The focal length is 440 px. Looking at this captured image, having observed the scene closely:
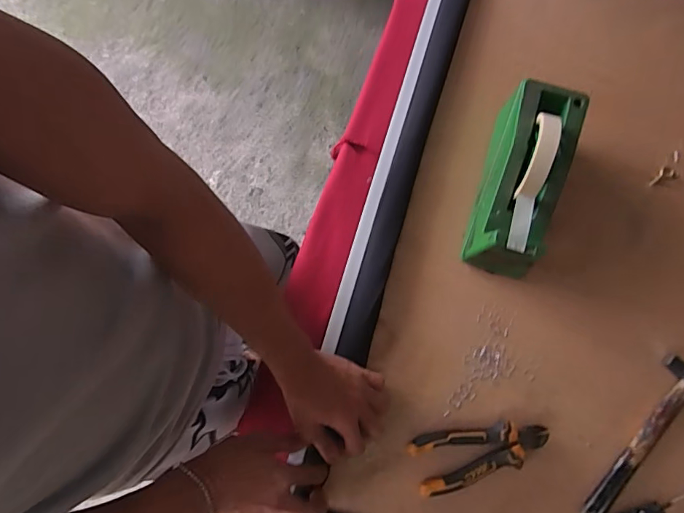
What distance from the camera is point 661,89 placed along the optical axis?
0.60 m

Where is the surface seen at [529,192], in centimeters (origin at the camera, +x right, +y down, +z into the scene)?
(19.8, -6.8, 46.9)

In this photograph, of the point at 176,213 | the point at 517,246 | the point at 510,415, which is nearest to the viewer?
the point at 176,213

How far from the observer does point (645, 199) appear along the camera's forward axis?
56.6 cm

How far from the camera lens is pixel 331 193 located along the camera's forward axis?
2.036 ft

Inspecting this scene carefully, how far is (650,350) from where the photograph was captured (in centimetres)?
52.2

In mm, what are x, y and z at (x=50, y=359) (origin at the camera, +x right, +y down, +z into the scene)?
(-157, 55, 239)

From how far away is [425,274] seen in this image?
0.55 m

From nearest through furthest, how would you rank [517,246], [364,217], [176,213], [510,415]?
[176,213] → [517,246] → [510,415] → [364,217]

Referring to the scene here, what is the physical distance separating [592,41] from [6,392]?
746 mm

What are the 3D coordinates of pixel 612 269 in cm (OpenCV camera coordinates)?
(33.7, 1.7, 55.3)

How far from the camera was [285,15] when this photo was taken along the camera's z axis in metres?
1.57

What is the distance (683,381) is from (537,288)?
7.43 inches

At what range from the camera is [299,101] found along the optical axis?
148.8 cm

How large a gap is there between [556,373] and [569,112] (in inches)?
11.64

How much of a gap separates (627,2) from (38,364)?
0.80m

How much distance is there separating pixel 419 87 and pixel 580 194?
25.7 centimetres

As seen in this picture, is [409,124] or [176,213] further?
[409,124]

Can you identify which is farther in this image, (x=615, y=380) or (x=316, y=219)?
(x=316, y=219)

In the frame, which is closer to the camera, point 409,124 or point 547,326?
point 547,326

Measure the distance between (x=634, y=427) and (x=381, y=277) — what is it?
1.079ft

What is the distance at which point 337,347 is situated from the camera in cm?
51.6

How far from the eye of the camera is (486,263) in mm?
521
